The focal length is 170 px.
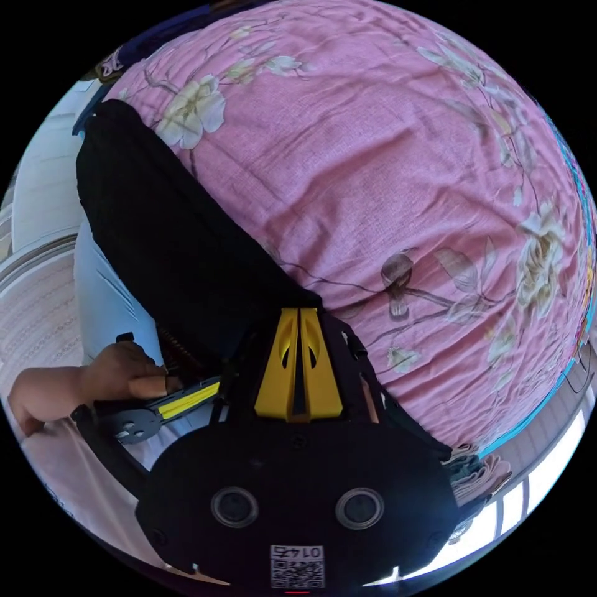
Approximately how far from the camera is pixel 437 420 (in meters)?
0.16

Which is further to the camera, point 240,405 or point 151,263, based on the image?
point 151,263

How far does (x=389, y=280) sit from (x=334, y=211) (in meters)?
0.06

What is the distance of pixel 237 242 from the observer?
4.62 inches

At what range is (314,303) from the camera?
0.13 metres

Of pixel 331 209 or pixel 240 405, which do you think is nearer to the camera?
pixel 240 405

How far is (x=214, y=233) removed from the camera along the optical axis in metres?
0.12

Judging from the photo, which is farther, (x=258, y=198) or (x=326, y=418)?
(x=258, y=198)

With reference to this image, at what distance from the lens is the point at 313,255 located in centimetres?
11.3

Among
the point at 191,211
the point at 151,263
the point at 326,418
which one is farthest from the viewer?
the point at 151,263

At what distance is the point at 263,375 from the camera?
0.232 feet

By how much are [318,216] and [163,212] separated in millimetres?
133

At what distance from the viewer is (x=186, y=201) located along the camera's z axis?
0.10 metres

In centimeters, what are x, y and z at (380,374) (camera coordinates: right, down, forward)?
(7.6, 6.6, 14.8)

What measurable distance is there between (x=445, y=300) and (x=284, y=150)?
15.6cm

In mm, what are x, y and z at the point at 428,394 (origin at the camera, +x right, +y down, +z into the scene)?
(143, 100, 148)

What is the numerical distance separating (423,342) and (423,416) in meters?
0.13

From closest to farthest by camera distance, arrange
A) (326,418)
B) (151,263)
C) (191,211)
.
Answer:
1. (326,418)
2. (191,211)
3. (151,263)

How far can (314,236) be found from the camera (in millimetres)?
106

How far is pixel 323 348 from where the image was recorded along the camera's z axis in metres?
0.08

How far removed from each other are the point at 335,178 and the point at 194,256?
0.404 ft

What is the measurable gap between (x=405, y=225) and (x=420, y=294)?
0.167 ft

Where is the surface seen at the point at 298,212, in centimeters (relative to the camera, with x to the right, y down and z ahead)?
(-0.1, -5.8, 10.1)
